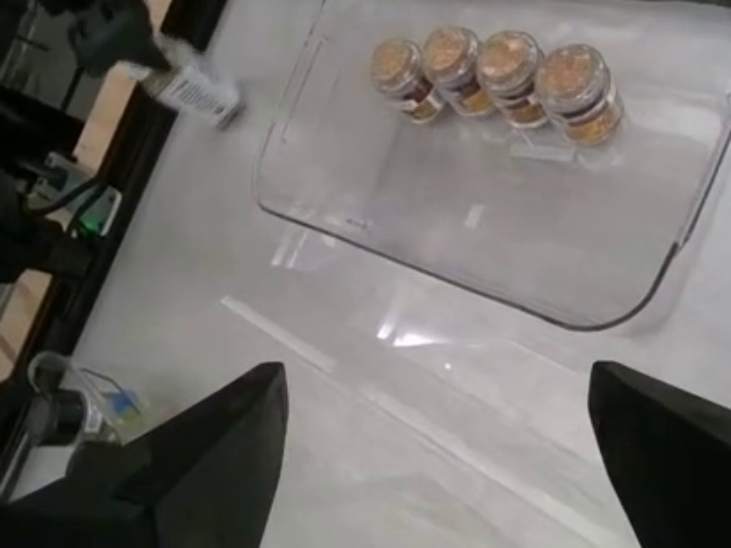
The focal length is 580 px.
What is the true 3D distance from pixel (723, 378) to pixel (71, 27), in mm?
454
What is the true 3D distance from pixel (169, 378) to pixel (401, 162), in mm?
297
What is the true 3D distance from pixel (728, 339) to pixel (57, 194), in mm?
699
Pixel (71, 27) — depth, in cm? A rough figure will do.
39
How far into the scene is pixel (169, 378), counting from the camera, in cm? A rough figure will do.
54
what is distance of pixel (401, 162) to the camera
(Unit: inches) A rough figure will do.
18
